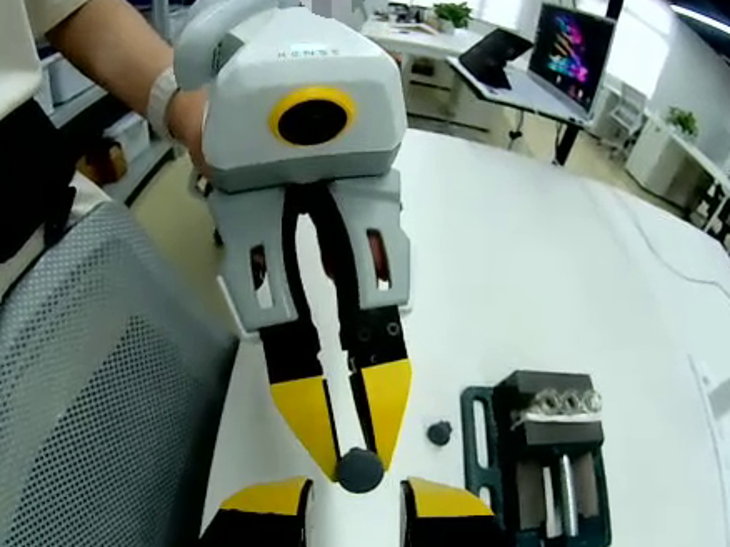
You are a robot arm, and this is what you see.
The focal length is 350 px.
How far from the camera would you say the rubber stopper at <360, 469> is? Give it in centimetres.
10
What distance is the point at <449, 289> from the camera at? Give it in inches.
14
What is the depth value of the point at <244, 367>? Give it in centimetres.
26
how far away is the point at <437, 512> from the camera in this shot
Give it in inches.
3
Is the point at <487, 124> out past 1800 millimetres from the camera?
yep
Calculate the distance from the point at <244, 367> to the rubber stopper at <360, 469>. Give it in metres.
0.18
